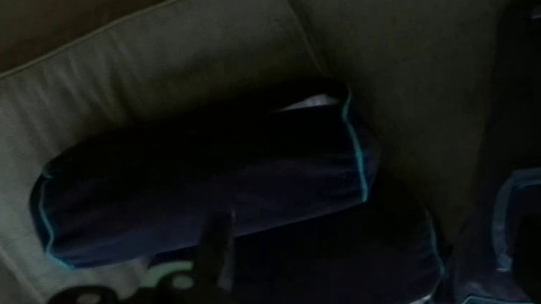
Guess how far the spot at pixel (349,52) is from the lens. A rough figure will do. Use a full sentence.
The spot at pixel (349,52) has a depth from the camera of 71cm.
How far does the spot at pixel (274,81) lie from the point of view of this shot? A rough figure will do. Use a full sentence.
The distance from the camera to the spot at pixel (274,81) is 71cm.
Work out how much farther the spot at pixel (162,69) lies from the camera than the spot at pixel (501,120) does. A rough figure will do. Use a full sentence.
The extra depth of the spot at pixel (162,69) over the spot at pixel (501,120) is 13cm.
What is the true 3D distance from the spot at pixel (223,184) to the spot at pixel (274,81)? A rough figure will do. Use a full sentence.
The distance separating the spot at pixel (223,184) and the spot at pixel (274,81) is roughly 17cm.
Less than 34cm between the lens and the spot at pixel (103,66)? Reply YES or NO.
NO
